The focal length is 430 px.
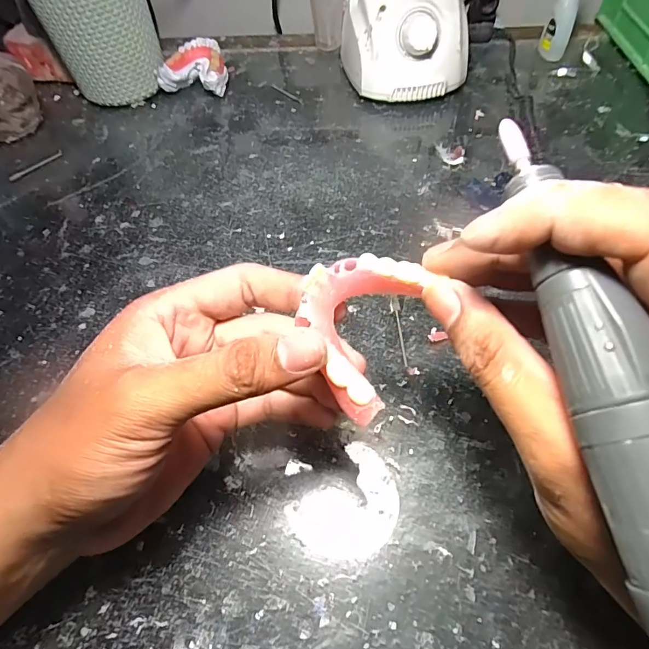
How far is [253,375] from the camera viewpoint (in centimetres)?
14.6

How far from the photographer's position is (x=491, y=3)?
435 mm

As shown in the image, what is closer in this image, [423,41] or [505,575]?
[505,575]

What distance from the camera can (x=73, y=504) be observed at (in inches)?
5.49

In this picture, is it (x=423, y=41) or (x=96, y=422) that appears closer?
(x=96, y=422)

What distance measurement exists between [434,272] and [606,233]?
0.196 feet

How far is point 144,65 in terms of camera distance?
0.40m

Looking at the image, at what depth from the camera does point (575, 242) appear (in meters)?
0.11

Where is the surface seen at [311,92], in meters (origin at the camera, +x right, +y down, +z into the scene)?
(-0.013, -0.227, 0.420)

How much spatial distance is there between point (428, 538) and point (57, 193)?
374 mm

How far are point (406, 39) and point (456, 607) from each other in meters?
0.40

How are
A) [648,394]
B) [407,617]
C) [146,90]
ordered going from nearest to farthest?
[648,394] → [407,617] → [146,90]

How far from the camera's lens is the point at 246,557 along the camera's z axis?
0.668 ft

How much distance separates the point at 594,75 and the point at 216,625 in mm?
527

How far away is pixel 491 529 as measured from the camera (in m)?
0.21

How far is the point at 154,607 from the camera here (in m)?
0.20

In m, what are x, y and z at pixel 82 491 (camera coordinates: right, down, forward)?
(-0.078, 0.054, 0.139)

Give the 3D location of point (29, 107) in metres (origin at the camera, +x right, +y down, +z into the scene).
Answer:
(-0.272, -0.201, 0.397)

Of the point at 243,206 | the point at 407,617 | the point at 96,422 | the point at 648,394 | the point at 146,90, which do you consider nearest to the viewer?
the point at 648,394

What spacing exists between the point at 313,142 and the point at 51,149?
9.43 inches

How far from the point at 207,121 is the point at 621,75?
1.307 ft

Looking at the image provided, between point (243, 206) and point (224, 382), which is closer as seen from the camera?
point (224, 382)

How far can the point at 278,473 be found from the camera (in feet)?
0.73
